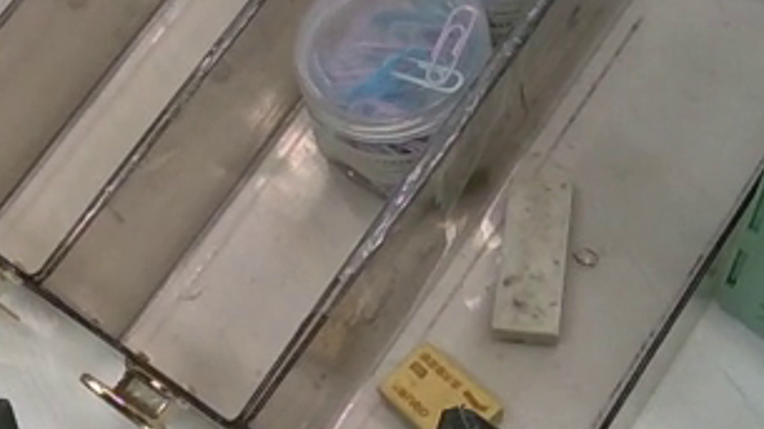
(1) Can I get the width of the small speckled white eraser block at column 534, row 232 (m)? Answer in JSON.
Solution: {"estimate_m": 0.019}
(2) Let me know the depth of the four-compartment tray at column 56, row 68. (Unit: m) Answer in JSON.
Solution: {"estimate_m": 0.367}
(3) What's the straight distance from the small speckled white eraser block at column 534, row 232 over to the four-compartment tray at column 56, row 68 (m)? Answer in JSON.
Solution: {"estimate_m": 0.185}
